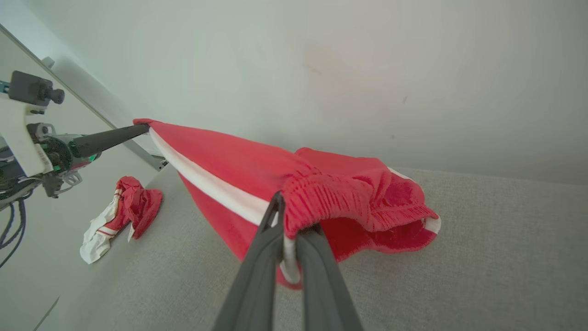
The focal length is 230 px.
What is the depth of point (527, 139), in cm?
33.4
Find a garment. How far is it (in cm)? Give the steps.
Location: (133, 206)
Edges: (93, 262), (143, 188)
Apparent span = sqrt((143 - 93)^2 + (262 - 188)^2) = 89 px
Actual span: about 17.6 cm
Distance from the camera = focal length * actual span / apparent span = 230 * 17.6 / 89 = 45.5 cm
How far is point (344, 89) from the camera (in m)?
0.429
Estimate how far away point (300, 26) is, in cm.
37.0
